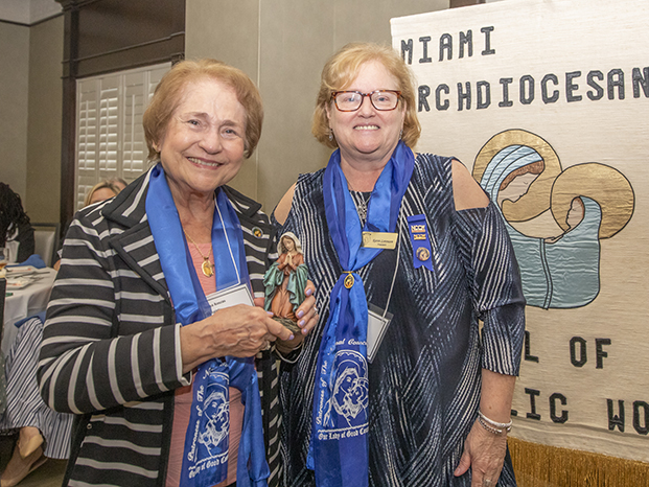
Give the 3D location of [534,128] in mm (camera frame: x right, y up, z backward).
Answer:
(883, 485, -2050)

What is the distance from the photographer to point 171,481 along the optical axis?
3.86 ft

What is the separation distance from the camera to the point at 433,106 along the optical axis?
2.28 metres

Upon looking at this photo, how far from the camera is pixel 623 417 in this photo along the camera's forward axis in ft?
6.18

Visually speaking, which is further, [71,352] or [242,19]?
[242,19]

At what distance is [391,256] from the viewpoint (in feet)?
4.54

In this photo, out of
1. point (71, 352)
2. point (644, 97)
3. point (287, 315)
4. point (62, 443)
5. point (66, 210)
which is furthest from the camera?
point (66, 210)

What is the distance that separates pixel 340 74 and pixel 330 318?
72 cm

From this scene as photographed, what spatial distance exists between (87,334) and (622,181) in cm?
190

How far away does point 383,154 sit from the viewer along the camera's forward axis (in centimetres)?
148

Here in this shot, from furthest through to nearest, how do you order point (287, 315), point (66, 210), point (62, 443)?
1. point (66, 210)
2. point (62, 443)
3. point (287, 315)

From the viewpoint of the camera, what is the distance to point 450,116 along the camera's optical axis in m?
2.24

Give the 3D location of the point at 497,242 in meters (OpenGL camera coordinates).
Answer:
(0.49, 0.00, -1.37)

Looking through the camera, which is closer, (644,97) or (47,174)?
(644,97)

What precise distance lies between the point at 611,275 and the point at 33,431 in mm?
2889

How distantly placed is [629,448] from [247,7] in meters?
3.07

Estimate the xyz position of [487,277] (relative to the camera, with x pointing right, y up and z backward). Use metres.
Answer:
(0.45, -0.09, -1.37)

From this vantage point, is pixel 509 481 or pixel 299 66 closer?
pixel 509 481

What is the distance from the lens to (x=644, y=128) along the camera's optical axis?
6.04 ft

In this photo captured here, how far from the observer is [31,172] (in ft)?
24.5

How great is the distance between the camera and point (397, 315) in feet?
4.47

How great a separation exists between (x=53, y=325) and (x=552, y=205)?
1.82 metres

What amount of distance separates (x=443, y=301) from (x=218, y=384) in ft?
2.03
